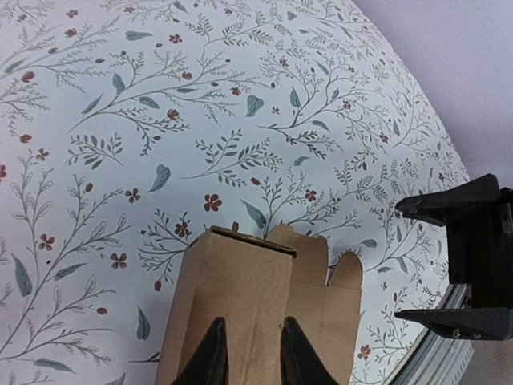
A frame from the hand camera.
Fingertips to the cardboard box seen at <326, 310>: how far in centimeters? -> 17.8cm
